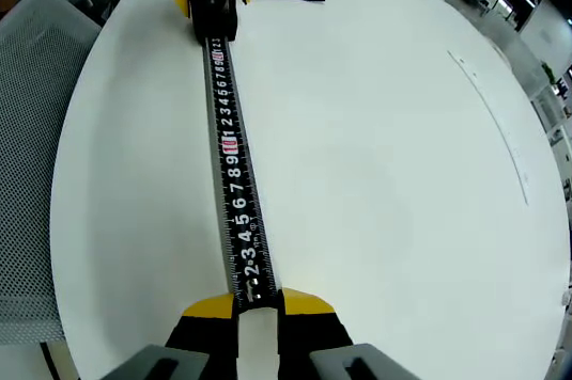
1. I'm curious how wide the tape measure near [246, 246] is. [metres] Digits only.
0.025
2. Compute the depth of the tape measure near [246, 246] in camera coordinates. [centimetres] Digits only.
12.5
